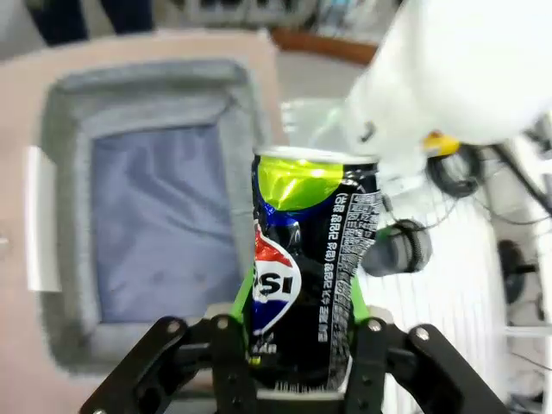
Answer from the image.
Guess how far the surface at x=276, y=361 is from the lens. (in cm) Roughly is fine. 12 centimeters.
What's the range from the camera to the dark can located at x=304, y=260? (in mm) It's 109 millimeters away.
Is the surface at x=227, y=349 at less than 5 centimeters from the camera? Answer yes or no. no
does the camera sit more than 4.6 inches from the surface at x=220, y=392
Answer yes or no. no
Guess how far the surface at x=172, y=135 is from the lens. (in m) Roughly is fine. Roughly 0.29 meters.
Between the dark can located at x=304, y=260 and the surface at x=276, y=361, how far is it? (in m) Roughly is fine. About 0.04 meters apart.
